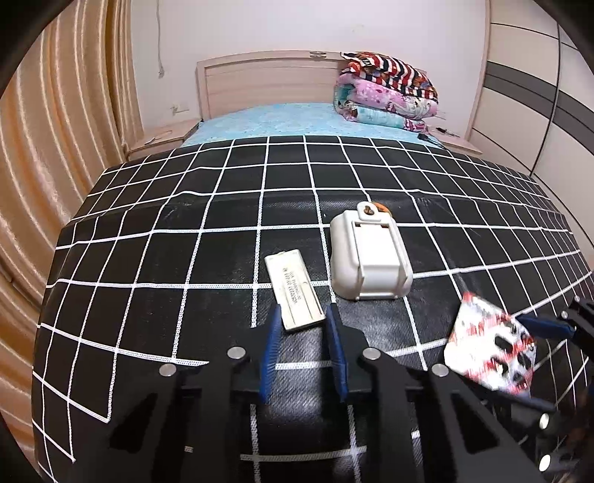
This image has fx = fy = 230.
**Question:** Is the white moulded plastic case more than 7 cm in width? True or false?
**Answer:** False

